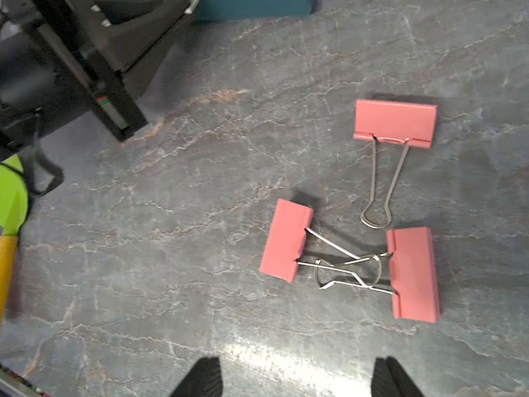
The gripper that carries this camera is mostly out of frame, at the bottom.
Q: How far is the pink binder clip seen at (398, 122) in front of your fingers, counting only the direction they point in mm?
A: 142 mm.
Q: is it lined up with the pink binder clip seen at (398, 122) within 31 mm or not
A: No.
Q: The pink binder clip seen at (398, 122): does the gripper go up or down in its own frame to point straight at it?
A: Up.
